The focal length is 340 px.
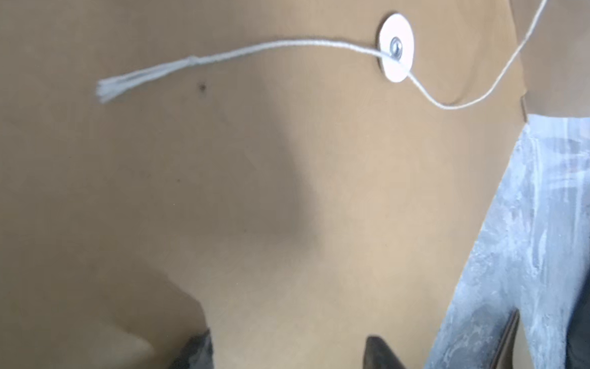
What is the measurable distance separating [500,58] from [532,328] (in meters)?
0.230

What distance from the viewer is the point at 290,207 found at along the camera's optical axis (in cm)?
10.7

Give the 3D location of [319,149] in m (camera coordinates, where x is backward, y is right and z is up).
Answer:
(-0.113, 0.008, 0.011)

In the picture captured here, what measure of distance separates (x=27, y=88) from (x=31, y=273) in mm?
33

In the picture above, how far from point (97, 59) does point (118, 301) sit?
0.050m

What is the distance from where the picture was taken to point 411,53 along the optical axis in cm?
14.5

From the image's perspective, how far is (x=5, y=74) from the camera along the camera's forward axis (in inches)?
2.29

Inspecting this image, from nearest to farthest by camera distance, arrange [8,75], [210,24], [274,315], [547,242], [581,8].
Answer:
[8,75] → [210,24] → [274,315] → [581,8] → [547,242]

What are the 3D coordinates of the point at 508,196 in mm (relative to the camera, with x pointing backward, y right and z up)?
(-240, 147, -7)

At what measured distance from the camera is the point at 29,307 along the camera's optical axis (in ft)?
0.217

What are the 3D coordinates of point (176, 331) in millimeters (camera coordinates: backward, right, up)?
(-88, -31, -35)

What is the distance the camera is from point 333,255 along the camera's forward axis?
0.124 m

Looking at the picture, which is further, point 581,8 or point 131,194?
point 581,8

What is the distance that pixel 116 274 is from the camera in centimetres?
7.6

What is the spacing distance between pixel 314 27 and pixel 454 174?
0.382 feet

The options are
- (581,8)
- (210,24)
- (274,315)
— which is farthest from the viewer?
(581,8)

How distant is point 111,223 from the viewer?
0.240 ft

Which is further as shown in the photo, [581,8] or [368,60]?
[581,8]

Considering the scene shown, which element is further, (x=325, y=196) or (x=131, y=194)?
(x=325, y=196)

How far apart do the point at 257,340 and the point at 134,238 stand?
0.050 metres

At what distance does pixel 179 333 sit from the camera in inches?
3.47

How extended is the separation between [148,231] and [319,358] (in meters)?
0.079

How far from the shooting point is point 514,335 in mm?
275
